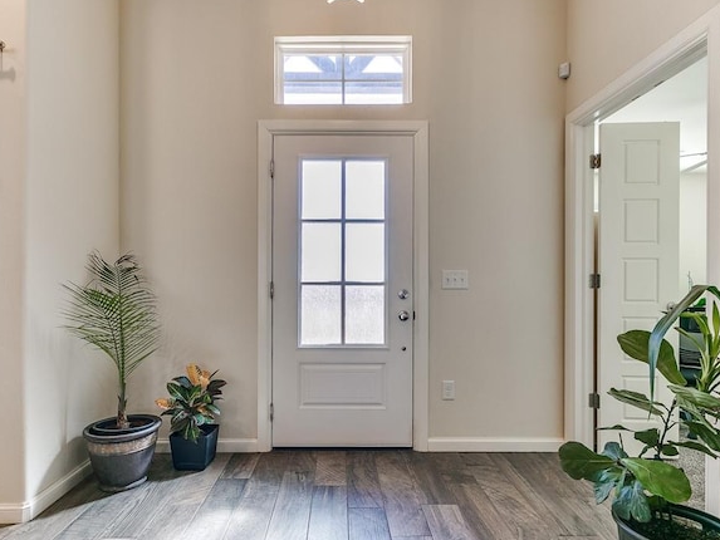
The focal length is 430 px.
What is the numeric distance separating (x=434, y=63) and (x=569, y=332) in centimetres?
191

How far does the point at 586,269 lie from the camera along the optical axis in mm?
2640

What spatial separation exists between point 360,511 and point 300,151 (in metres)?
2.08

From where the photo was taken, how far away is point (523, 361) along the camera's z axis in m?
2.77

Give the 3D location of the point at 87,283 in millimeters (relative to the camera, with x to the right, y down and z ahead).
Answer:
(-1554, 76, 2424)

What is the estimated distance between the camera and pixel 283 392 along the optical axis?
8.98ft

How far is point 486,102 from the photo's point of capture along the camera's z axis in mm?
2788

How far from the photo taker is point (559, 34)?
2806 mm

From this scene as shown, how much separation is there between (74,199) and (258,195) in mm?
996

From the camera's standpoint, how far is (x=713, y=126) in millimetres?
1627

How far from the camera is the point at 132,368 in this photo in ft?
8.23

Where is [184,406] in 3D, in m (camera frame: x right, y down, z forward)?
(-1.02, 0.79, 2.45)

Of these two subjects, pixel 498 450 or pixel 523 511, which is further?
pixel 498 450

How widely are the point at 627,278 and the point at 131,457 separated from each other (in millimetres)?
2972

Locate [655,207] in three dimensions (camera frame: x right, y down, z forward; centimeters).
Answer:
(177, -37, 260)

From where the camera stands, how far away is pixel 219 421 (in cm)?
271

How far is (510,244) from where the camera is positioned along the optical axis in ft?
9.11

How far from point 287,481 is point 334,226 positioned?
1524 mm

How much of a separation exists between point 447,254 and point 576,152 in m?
0.99

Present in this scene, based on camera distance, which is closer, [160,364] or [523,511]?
[523,511]
